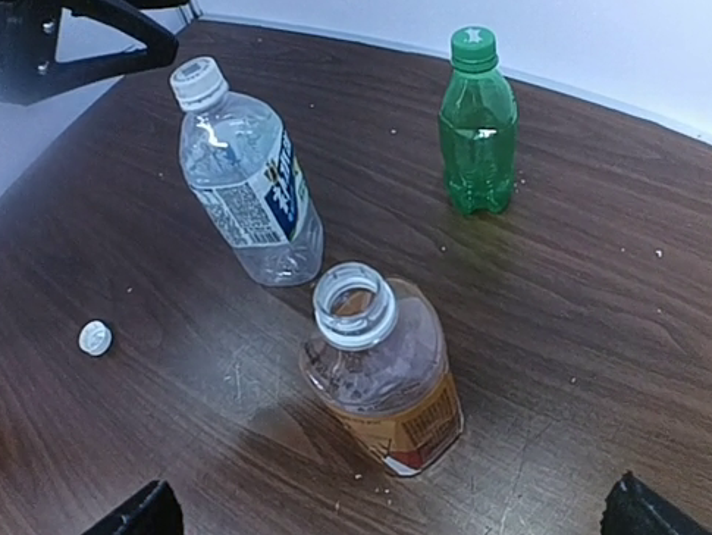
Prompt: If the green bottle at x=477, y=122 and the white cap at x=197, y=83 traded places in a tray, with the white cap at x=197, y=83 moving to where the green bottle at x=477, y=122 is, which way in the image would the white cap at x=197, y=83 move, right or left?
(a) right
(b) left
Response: (a)

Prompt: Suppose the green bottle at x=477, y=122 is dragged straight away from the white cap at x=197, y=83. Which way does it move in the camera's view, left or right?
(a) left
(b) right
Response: (b)

